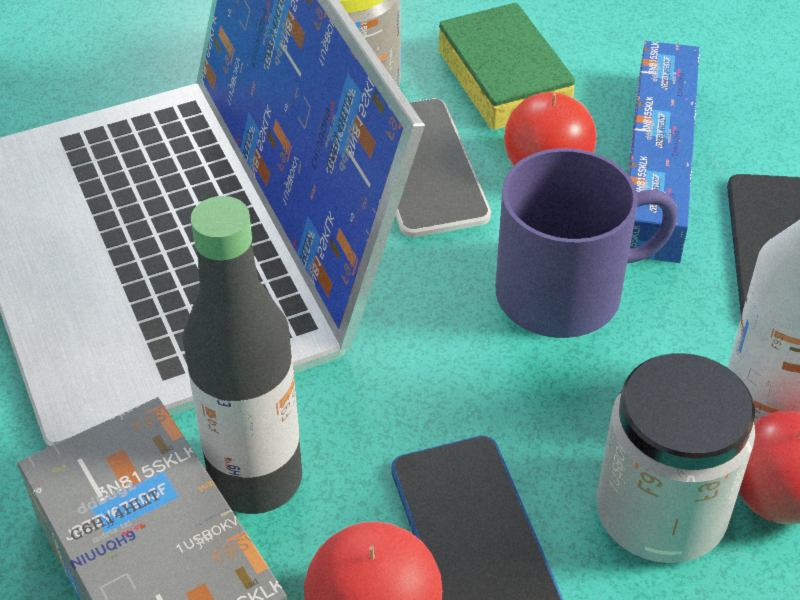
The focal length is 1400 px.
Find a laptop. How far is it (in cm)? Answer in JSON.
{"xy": [139, 183], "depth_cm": 105.4}
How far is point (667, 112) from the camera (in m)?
1.068
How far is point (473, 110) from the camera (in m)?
1.128
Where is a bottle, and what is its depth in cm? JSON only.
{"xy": [240, 367], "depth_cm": 76.8}
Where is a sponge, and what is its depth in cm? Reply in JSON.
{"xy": [501, 60], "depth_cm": 112.1}
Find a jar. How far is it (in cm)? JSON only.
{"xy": [675, 457], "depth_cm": 77.0}
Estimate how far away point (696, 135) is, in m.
1.107
